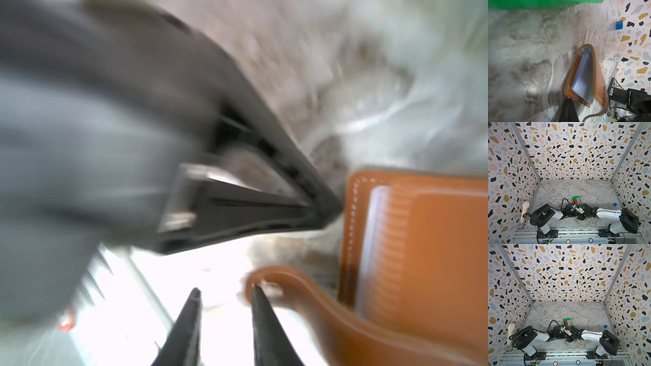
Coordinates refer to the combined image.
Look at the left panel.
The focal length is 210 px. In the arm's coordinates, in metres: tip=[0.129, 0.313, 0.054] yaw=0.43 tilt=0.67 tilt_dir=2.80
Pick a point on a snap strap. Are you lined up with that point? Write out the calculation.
Snap strap: at (286, 285)
Where the gripper would land if lowered vertically: (252, 269)
Gap right in the image ≈ 0.024 m
Gap up in the image ≈ 0.003 m
Image right, in the arm's axes = (cos(yaw), sin(yaw)) = (cos(0.43), sin(0.43)) = (0.909, 0.417)
Image up, in the arm's axes = (-sin(yaw), cos(yaw)) = (-0.417, 0.909)
Move = gap right · image right + gap up · image up = 0.024 · (0.909, 0.417) + 0.003 · (-0.417, 0.909) = (0.021, 0.013) m
New position = tip + move = (0.129, 0.313) + (0.021, 0.013) = (0.150, 0.326) m
Distance to move = √(0.021² + 0.013²) = 0.025 m
Lined up (within 0.02 m)? 0.025 ≥ 0.02, so no
